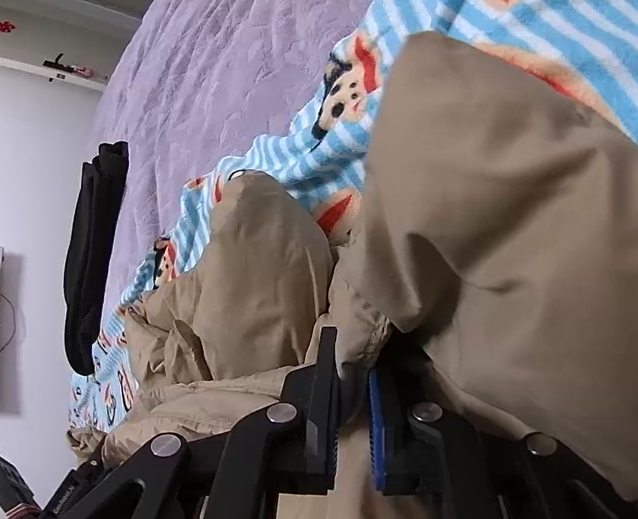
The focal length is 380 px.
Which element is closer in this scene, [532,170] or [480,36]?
[532,170]

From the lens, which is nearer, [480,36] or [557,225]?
[557,225]

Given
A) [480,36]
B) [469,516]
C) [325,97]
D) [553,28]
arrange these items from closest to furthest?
[469,516] < [553,28] < [480,36] < [325,97]

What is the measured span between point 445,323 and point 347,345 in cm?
2.8

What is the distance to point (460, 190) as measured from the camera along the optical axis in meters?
0.08

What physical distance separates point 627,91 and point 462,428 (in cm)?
11.6

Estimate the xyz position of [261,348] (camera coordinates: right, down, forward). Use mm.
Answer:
(-28, 43, 178)

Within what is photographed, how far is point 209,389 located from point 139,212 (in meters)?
0.38

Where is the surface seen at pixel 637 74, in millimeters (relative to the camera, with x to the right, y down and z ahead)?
(104, -61, 79)

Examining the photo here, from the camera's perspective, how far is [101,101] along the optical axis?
1196mm

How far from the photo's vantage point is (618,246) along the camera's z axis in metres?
0.07

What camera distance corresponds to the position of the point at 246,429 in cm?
7.4

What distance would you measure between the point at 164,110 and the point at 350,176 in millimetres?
416

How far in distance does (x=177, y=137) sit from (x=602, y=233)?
0.48 meters

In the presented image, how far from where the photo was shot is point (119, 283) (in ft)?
1.83

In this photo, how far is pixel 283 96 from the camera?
0.956 ft

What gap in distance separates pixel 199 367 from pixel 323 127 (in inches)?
6.72

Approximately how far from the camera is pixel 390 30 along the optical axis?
7.04 inches

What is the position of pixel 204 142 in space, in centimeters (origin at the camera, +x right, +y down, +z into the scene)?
(-12.8, -12.7, 38.6)

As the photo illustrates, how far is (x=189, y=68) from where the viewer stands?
0.46m

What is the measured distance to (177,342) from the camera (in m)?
0.24

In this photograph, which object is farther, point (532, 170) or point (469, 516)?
point (532, 170)

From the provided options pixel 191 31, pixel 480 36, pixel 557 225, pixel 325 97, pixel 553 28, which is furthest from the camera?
pixel 191 31
